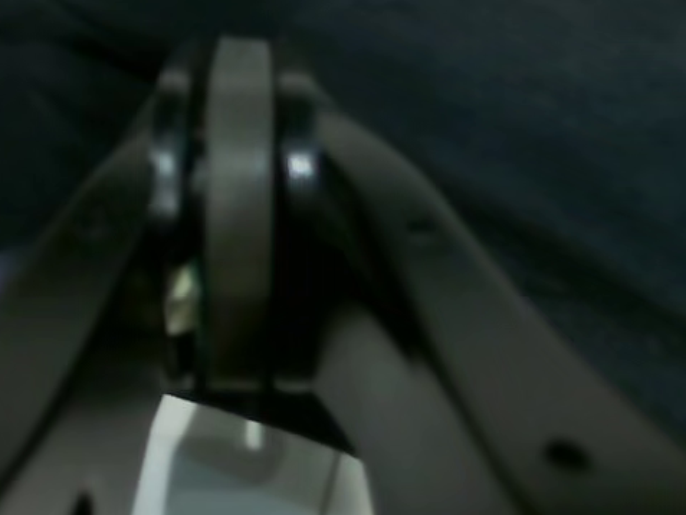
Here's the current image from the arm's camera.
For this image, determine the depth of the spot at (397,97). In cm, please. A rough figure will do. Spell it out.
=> Eighteen centimetres.
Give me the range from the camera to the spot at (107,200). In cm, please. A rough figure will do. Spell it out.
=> Nine centimetres.
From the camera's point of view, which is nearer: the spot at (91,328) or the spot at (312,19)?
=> The spot at (91,328).
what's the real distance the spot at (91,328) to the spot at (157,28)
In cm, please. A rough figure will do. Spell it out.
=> Thirteen centimetres.
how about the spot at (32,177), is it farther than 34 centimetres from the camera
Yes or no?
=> No.
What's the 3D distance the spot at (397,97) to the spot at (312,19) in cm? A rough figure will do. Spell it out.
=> Three centimetres.
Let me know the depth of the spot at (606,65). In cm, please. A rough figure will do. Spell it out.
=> Nineteen centimetres.
